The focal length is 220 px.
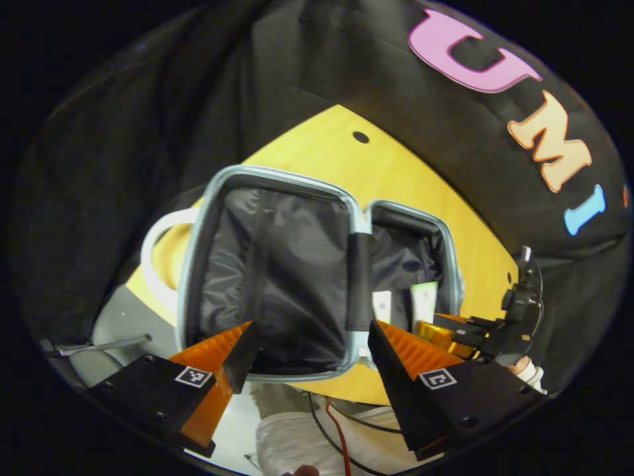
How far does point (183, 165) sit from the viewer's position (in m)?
0.64

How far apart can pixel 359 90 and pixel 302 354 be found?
73.7 cm

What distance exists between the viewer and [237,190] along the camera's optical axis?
300 mm

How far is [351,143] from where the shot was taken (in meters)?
0.51

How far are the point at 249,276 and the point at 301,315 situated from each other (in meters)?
0.09

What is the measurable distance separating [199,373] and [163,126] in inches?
26.85

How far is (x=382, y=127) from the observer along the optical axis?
0.58m

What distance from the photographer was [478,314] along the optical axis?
464 millimetres

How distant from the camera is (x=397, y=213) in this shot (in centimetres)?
37.6

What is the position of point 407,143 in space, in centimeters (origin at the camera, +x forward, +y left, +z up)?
(58.3, -29.3, 35.0)

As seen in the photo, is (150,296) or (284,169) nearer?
(150,296)

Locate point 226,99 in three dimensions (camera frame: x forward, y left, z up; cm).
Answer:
(55.4, 32.3, 56.7)

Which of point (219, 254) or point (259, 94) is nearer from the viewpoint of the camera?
point (219, 254)

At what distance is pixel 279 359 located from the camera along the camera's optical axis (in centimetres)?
22.0

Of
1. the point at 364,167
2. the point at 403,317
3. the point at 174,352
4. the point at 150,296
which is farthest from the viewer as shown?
the point at 174,352

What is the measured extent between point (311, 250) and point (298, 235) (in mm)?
32

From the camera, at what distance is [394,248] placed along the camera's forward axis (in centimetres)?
39.5

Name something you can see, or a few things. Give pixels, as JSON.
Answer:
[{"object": "sleeve", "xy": [529, 374]}]
